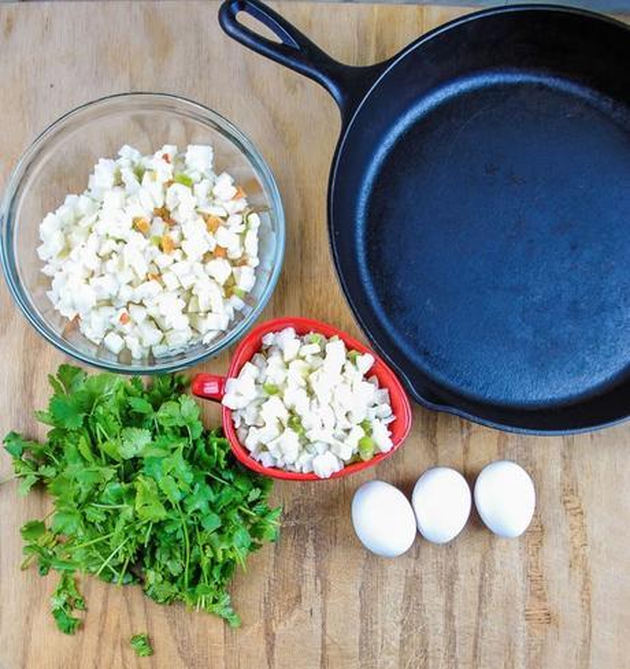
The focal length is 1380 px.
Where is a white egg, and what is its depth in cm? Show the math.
Location: (382, 519)
Edge pixels: (367, 483), (399, 554)
Size in pixels = √((399 − 367)² + (554 − 483)²) = 78 px
Real size ≈ 5.6 cm
Distance = focal length × real size ÷ size in pixels = 1380 × 5.6 ÷ 78 = 99.1 cm
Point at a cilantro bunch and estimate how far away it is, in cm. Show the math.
Location: (139, 494)
Edge pixels: (37, 412), (237, 617)
Size in pixels = √((237 − 37)² + (617 − 412)²) = 286 px
Real size ≈ 20.1 cm
Distance = focal length × real size ÷ size in pixels = 1380 × 20.1 ÷ 286 = 97.0 cm
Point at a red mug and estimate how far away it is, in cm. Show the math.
Location: (301, 329)
Edge pixels: (197, 375), (408, 413)
Size in pixels = √((408 − 197)² + (413 − 375)²) = 214 px
Real size ≈ 15.2 cm
Distance = focal length × real size ÷ size in pixels = 1380 × 15.2 ÷ 214 = 98.0 cm
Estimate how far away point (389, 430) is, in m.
0.981
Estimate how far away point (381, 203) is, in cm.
103.5
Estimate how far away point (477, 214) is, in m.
1.027
